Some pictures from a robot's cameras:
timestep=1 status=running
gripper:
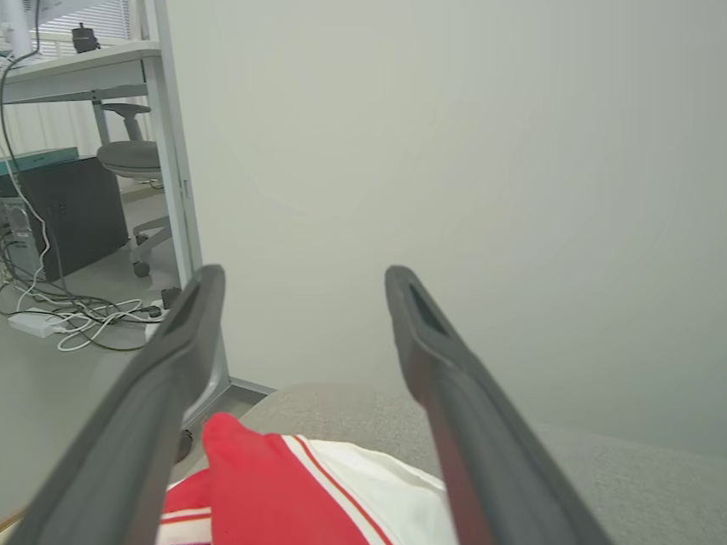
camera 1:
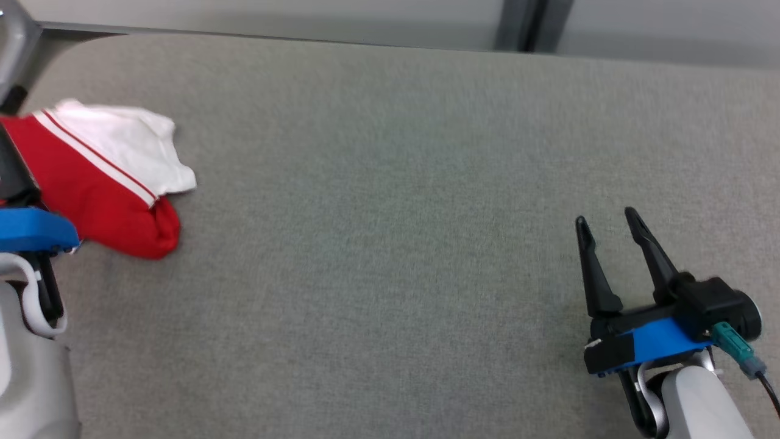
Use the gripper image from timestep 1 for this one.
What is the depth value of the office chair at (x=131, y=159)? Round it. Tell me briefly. 152 centimetres or so.
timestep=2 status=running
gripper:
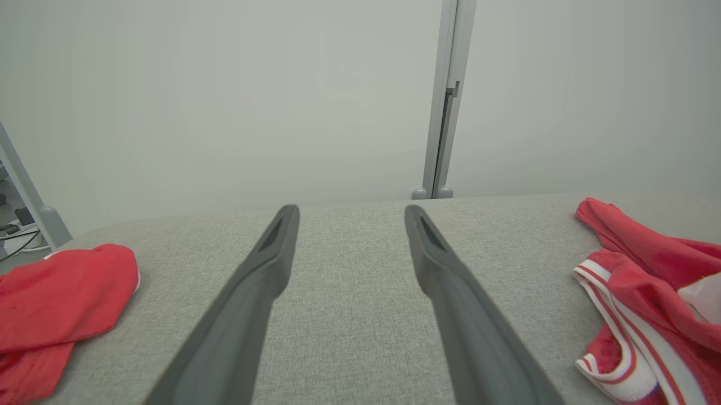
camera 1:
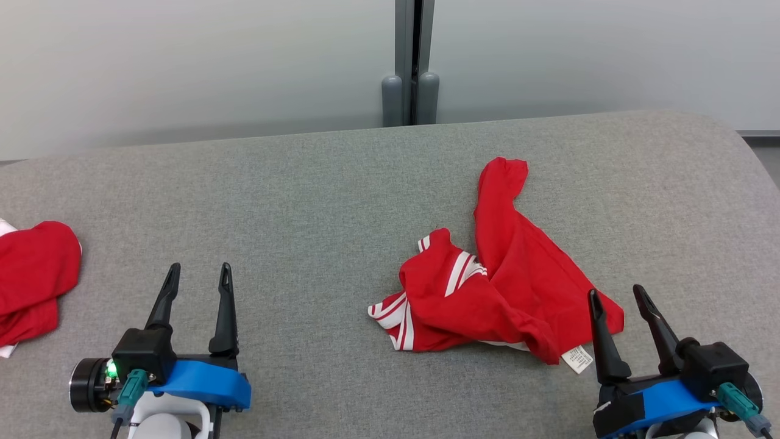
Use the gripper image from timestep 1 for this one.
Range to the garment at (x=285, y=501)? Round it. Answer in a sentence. I'd say 19 centimetres.
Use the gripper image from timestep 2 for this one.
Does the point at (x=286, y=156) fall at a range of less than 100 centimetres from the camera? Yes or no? yes
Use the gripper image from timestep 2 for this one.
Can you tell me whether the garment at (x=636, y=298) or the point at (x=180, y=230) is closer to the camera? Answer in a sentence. The garment at (x=636, y=298) is closer.
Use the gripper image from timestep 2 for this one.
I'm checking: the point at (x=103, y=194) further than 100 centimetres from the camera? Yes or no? no
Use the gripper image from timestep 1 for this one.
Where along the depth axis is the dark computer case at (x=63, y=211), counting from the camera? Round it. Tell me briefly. Estimated at 157 centimetres.
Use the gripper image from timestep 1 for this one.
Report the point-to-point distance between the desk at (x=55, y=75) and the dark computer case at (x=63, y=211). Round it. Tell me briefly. Estimated: 79 centimetres.
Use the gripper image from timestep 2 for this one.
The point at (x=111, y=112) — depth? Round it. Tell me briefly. About 57 centimetres from the camera.
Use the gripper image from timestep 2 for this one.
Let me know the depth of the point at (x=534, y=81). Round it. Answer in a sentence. It's 61 centimetres away.
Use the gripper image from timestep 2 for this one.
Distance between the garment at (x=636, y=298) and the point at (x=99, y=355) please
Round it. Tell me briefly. About 38 centimetres, straight-line.
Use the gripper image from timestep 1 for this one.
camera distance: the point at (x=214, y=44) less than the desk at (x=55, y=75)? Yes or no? yes
